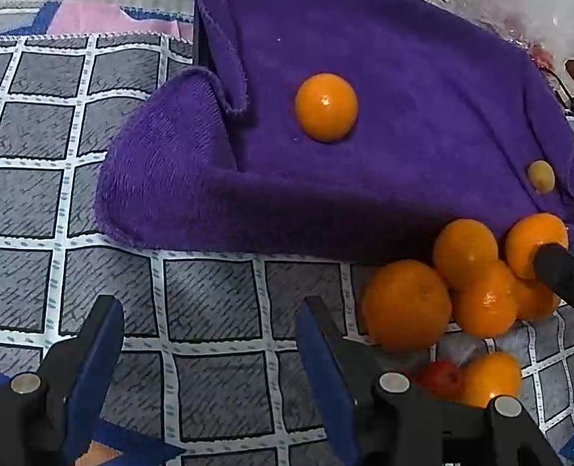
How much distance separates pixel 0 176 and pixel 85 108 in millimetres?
53

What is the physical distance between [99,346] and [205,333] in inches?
2.48

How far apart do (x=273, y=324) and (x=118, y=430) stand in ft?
0.24

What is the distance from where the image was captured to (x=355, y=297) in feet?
0.59

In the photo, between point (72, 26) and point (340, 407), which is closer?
point (340, 407)

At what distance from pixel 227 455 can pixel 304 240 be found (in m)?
0.09

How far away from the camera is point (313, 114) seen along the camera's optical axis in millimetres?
187

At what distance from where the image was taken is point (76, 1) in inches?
7.81

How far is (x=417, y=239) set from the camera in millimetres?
180

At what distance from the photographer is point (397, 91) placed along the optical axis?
25.8 centimetres

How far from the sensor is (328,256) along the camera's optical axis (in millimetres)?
178

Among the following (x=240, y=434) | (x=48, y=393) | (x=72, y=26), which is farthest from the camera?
(x=72, y=26)

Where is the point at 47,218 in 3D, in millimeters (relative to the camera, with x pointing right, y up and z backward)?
(-93, 5, -139)

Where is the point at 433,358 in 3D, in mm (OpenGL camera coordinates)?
(72, -60, -181)

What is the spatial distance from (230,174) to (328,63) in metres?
0.14

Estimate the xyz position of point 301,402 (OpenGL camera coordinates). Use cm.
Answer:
(0.8, -6.6, -14.8)

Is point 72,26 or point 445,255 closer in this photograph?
point 445,255

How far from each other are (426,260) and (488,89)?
22.2cm

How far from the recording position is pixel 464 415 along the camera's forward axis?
0.256ft

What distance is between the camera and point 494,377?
16.2 centimetres

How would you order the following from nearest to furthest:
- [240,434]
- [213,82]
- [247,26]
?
[240,434], [213,82], [247,26]

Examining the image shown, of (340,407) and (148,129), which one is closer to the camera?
(340,407)

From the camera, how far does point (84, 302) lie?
129 millimetres
